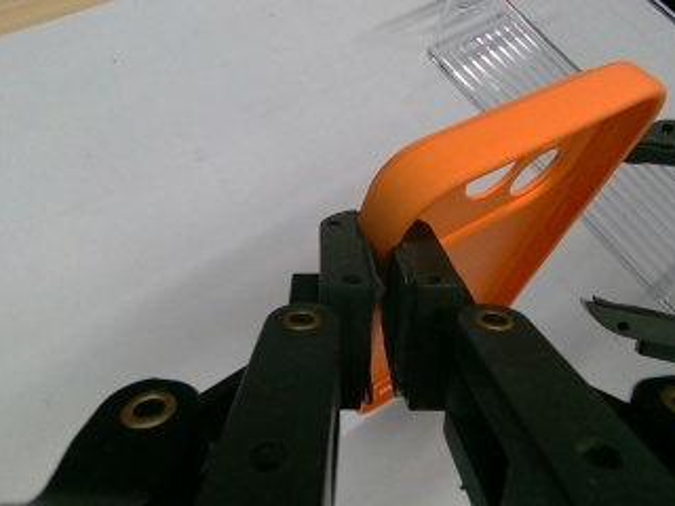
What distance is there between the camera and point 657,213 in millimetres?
312

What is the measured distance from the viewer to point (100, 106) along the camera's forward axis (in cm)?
28.5

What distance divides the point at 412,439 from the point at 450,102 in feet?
0.75

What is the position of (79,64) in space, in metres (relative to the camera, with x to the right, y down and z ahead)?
(-0.166, -0.122, 0.295)

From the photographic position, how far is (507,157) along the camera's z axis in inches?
2.89

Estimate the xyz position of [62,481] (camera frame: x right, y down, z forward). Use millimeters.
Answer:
(-30, 25, 50)

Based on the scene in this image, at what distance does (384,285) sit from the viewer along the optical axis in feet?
0.30

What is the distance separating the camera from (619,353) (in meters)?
0.27

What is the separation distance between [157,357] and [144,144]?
0.428 ft

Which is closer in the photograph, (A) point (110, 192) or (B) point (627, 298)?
(A) point (110, 192)

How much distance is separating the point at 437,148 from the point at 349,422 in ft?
0.62

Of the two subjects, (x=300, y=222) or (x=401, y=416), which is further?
(x=300, y=222)

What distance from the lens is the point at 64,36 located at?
11.88 inches

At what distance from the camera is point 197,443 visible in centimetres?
6.0

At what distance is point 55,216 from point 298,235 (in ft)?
0.44

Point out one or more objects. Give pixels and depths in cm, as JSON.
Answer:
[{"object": "case", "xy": [528, 199], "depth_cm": 12.4}]

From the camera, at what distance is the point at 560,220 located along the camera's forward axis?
0.452 ft
